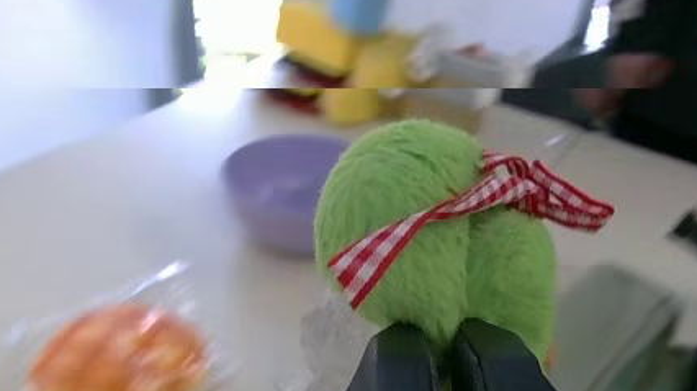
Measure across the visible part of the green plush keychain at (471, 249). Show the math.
True size ≈ 4.3 cm
Endpoints: (324, 188), (553, 284)
Size in pixels = √((553 - 324)² + (284 - 188)²) = 248 px
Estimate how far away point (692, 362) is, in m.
0.224
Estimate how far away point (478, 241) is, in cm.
10.5
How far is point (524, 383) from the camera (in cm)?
7.5
